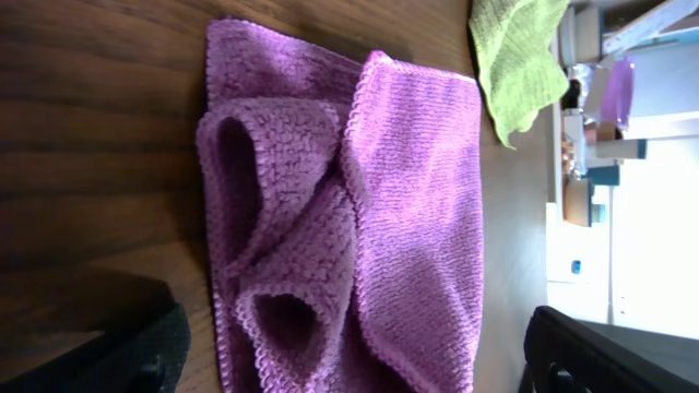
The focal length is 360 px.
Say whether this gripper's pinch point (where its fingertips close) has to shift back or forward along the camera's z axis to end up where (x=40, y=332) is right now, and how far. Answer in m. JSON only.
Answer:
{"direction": "back", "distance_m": 0.021}

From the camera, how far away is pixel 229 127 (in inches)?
3.67

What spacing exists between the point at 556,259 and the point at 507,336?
3157 millimetres

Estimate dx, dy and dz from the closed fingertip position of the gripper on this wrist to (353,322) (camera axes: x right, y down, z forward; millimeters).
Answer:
(1, 6, 17)

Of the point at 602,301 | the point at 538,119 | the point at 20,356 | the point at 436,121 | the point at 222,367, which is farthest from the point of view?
the point at 602,301

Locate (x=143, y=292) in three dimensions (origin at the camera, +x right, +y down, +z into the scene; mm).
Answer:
(-54, 25, 91)

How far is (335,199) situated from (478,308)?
90 mm

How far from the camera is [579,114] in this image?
3.918 feet

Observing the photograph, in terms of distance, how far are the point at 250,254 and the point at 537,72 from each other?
41.9 cm

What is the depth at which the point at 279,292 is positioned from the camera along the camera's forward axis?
0.083 m

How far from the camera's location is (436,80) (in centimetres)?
14.9

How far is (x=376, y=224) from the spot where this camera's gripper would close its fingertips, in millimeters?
43

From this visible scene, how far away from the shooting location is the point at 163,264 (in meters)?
0.095

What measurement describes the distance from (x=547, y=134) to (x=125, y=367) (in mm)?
1232

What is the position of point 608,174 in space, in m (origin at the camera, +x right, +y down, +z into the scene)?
(1.075, -0.097, 1.474)

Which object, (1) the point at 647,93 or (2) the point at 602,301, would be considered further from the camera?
(2) the point at 602,301

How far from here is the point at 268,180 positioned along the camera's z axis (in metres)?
0.087

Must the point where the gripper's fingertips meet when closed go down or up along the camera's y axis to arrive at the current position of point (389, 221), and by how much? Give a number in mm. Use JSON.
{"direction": "up", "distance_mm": 24}

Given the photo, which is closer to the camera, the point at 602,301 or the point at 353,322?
the point at 353,322

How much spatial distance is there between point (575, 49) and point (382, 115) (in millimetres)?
1309

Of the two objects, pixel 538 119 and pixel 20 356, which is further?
pixel 538 119

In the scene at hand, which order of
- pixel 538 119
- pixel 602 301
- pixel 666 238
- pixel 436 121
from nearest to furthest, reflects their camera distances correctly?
pixel 436 121 → pixel 538 119 → pixel 666 238 → pixel 602 301

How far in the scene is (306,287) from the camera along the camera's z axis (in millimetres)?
82

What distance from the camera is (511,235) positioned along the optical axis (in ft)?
1.653

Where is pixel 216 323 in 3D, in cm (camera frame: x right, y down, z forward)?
(-4.1, 3.8, 10.6)

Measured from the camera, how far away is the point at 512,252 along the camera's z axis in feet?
1.681

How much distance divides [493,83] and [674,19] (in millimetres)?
1420
